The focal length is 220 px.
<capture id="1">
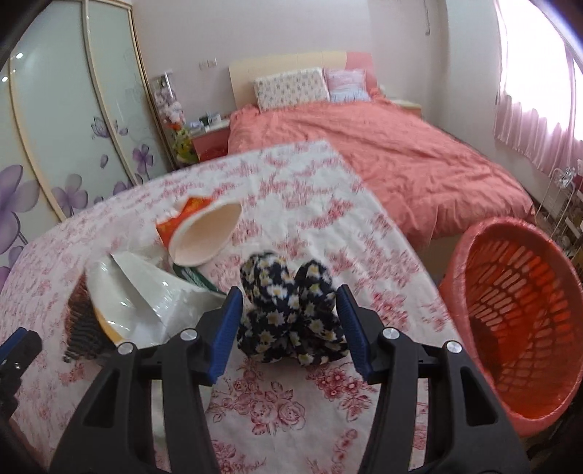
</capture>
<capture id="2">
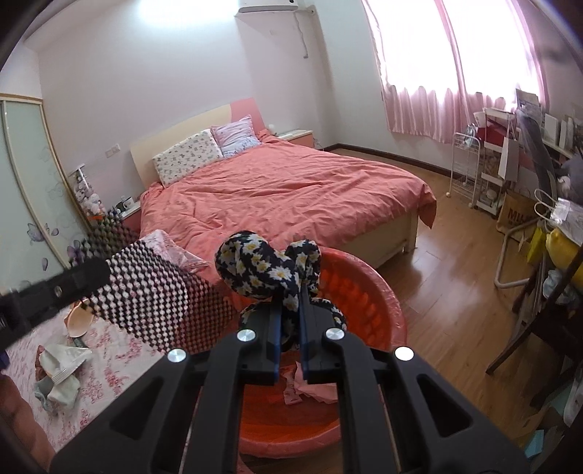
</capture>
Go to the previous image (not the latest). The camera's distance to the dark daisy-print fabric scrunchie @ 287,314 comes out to 11 cm.
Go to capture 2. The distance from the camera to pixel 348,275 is 29 cm.
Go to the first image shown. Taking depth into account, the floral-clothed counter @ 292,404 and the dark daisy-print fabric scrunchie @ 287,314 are 7 cm apart.
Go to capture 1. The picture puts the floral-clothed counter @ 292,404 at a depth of 11 cm.
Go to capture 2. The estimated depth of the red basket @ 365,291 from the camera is 28 cm.
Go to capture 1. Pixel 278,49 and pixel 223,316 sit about 248 cm from each other.
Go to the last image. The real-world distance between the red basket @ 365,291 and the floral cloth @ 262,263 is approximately 21 cm.
